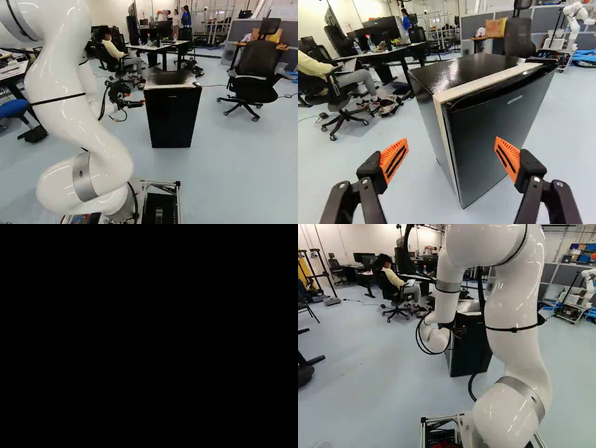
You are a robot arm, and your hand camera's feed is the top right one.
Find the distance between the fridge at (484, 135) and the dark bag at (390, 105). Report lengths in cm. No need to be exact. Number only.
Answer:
172
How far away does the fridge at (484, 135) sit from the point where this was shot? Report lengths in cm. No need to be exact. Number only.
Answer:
37
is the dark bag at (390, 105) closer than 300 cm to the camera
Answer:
Yes
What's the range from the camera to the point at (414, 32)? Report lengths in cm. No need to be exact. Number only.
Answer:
249
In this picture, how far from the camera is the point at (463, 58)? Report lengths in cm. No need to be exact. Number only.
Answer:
58
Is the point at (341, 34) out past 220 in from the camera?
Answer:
No
